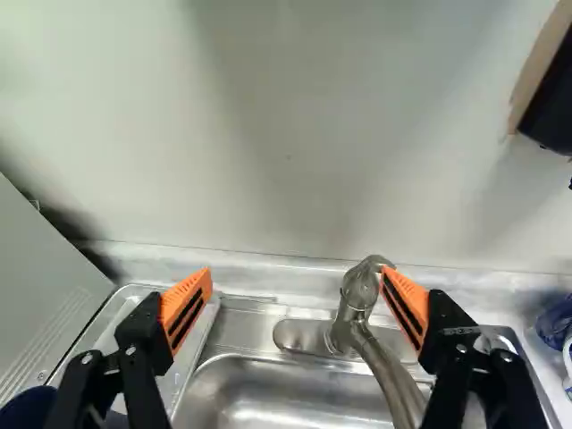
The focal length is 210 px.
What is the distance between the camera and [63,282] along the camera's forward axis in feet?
1.150

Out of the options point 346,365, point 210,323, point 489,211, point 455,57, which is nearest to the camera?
point 455,57

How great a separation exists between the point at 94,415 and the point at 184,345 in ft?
1.156

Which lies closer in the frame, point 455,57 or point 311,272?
point 455,57

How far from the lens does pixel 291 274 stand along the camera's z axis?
415 mm

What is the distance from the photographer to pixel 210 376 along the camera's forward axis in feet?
1.270

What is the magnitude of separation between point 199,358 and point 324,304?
9.82 inches

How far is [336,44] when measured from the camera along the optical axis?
0.195 m

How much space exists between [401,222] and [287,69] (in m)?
0.258

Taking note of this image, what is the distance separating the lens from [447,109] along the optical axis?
0.721 ft

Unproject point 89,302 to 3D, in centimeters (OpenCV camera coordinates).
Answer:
(-38.4, 14.9, 39.7)

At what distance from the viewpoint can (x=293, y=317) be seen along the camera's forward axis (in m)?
0.424

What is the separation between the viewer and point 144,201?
36.6cm

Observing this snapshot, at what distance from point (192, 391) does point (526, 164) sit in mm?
581

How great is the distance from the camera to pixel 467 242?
0.341 metres

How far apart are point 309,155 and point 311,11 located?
13.4cm

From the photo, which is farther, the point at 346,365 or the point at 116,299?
the point at 116,299

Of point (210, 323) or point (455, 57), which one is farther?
point (210, 323)

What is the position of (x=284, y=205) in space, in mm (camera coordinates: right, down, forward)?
(-14, -28, 334)

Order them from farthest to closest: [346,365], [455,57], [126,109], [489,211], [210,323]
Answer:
1. [210,323]
2. [346,365]
3. [489,211]
4. [126,109]
5. [455,57]

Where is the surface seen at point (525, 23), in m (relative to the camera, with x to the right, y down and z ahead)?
(0.197, -0.170, 0.166)

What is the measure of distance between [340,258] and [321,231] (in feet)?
0.263

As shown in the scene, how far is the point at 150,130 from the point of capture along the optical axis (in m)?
0.276
